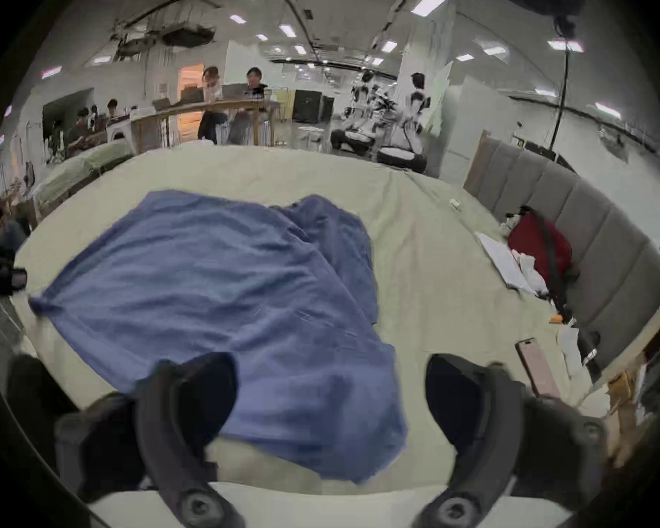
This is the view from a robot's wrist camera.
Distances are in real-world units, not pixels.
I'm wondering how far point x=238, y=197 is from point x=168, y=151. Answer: 94.5 cm
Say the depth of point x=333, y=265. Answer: 31.8 cm
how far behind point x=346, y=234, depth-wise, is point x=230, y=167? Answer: 28.1 cm
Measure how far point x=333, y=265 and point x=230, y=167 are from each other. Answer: 61.0 cm
